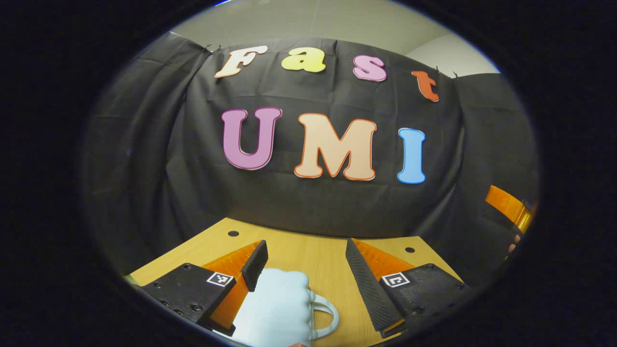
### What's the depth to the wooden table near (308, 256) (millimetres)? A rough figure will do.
The camera is 495 millimetres from the wooden table near (308, 256).

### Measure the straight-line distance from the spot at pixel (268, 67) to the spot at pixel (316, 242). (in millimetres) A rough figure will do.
About 946 millimetres.

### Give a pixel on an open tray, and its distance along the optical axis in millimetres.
I can't find the open tray in this picture.

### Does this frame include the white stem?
No.

